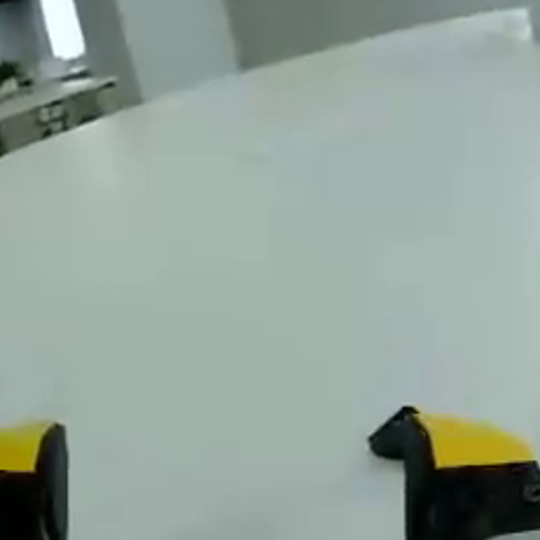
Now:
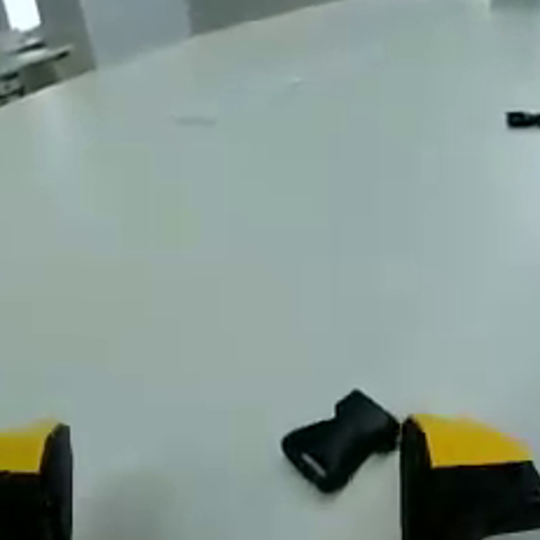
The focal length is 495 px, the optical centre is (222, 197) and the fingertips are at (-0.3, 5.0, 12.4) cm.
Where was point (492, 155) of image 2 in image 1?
[532, 190]
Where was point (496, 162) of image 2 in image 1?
[536, 197]
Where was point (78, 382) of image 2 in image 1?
[134, 398]
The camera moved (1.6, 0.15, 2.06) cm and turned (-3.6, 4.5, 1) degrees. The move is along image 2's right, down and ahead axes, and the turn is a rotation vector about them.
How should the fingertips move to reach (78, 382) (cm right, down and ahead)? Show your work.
In image 1: (134, 398)
Lens distortion: too large to triangulate
Estimated depth ≈ 16.4 cm
Right of the camera ≈ -5.2 cm
Down from the camera ≈ 6.6 cm
Offset = (right, down, depth) - fingertips = (-5.2, 6.6, 16.4) - (-0.3, 5.0, 12.4) = (-4.9, 1.6, 4.0) cm
Between the fingers? no
